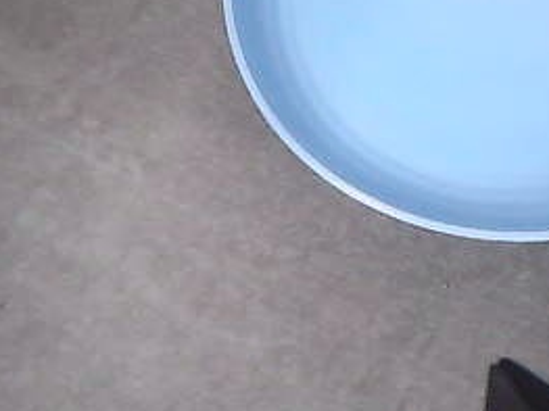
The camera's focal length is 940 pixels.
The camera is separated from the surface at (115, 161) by 14.1 in.
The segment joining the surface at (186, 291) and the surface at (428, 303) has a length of 3.4 in.
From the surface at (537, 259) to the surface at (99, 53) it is 7.2 in.
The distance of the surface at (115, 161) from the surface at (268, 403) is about 4.3 in.
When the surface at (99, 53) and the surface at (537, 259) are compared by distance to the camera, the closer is the surface at (537, 259).
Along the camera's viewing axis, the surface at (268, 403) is 12.9 in out.
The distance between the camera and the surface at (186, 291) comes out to 13.5 in.
